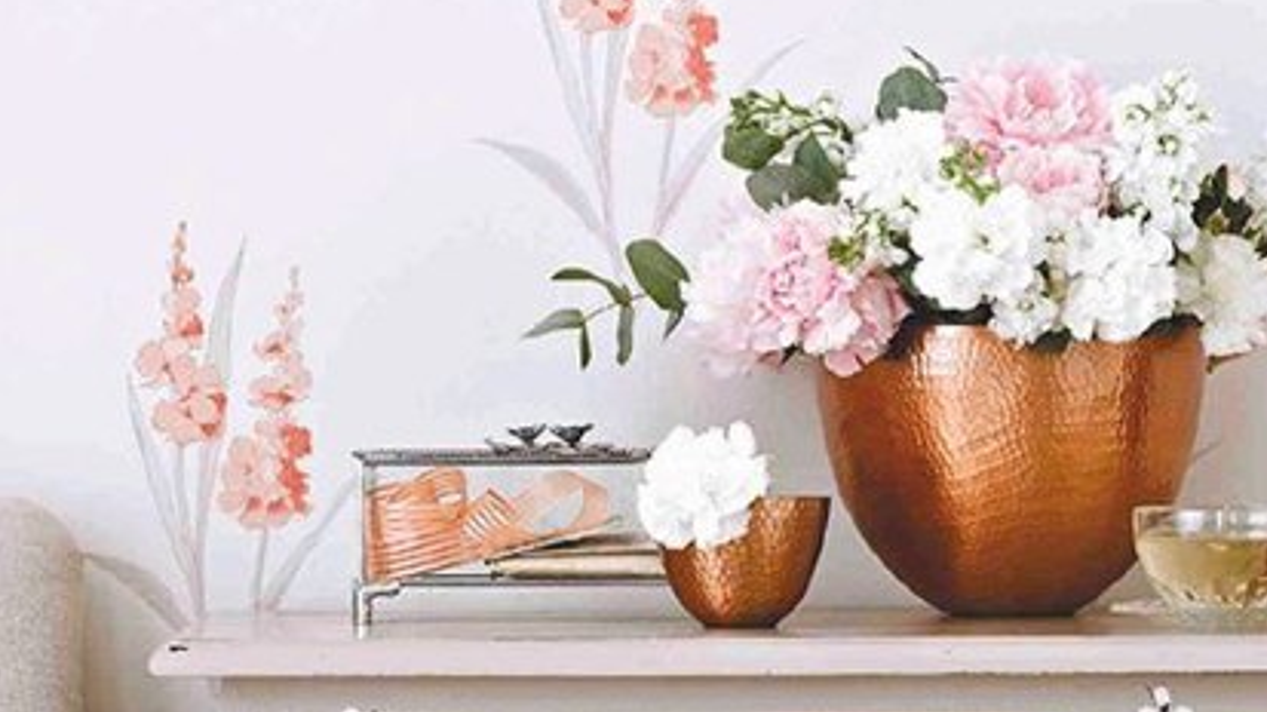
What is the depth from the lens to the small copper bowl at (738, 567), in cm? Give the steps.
Edge pixels: (660, 557), (821, 557)
True span across the view ≈ 10.2 cm
Span in the image = 821 - 660 = 161 px
Focal length ≈ 3460 px
Depth = focal length * true span / span in the image = 3460 * 10.2 / 161 = 219.2 cm
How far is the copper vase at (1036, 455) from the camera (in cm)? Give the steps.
Edge pixels: (820, 424), (1201, 424)
True span across the view ≈ 24.8 cm
Span in the image = 1201 - 820 = 381 px
Depth = focal length * true span / span in the image = 3460 * 24.8 / 381 = 225.2 cm
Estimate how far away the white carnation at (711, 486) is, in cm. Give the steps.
Edge pixels: (637, 487), (770, 487)
True span across the view ≈ 8.3 cm
Span in the image = 770 - 637 = 133 px
Depth = focal length * true span / span in the image = 3460 * 8.3 / 133 = 215.9 cm
